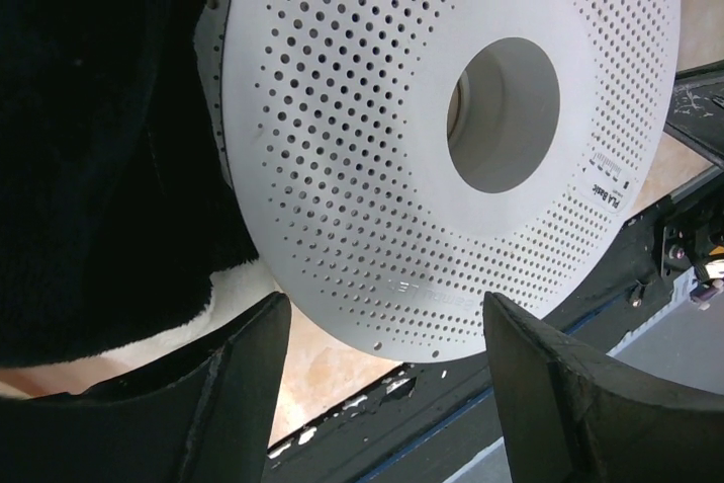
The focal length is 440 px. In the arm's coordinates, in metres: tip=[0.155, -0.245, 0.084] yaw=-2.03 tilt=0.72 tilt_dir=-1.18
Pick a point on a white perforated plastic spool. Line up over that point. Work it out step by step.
White perforated plastic spool: at (395, 230)
Spot straight below the gripper: (376, 291)
Offset right in the image ~ 0.009 m
Offset up in the image ~ 0.021 m
Image right, in the arm's axes = (cos(yaw), sin(yaw)) = (cos(-2.03), sin(-2.03)) = (-0.443, -0.896)
Image up, in the arm's axes = (-sin(yaw), cos(yaw)) = (0.896, -0.443)
Move = offset right * image right + offset up * image up = 0.009 * (-0.443, -0.896) + 0.021 * (0.896, -0.443) = (0.015, -0.017) m
Goal = tip + move = (0.155, -0.245) + (0.015, -0.017) = (0.170, -0.262) m
Distance to move = sqrt(0.015**2 + (-0.017)**2) = 0.023 m
Lined up already (within 0.02 m)? 0.023 >= 0.02, so no
